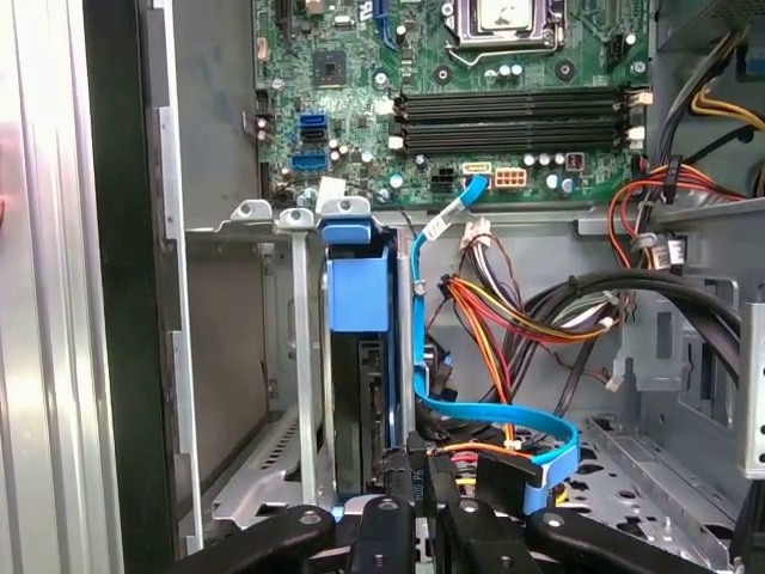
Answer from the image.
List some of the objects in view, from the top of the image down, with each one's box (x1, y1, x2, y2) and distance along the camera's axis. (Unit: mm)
1. green motherboard: [252, 0, 649, 207]; 288 mm
2. CPU socket: [441, 0, 567, 67]; 292 mm
3. black cable bundle: [635, 32, 741, 233]; 272 mm
4. black RAM slot: [399, 87, 619, 103]; 290 mm
5. black RAM slot: [397, 94, 624, 111]; 294 mm
6. black RAM slot: [399, 103, 616, 123]; 295 mm
7. black RAM slot: [400, 118, 620, 138]; 292 mm
8. black cable bundle: [503, 269, 741, 416]; 205 mm

